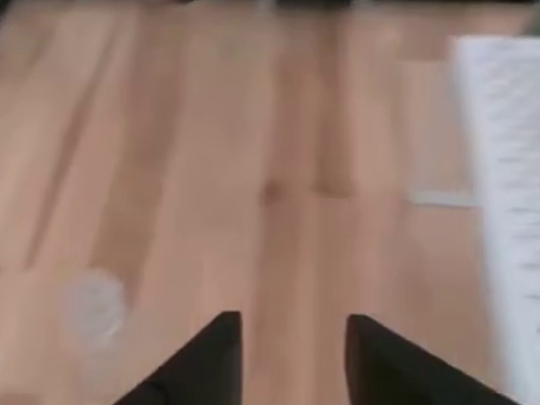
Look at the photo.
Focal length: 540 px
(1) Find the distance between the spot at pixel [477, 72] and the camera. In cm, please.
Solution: about 32.9 cm
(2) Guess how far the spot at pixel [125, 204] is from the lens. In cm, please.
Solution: about 46.1 cm
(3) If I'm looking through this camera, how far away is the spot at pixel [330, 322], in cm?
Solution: about 39.7 cm
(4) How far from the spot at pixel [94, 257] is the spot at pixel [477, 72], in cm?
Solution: about 30.5 cm
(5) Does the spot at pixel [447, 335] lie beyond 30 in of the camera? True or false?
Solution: false
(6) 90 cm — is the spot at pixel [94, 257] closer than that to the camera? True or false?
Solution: true
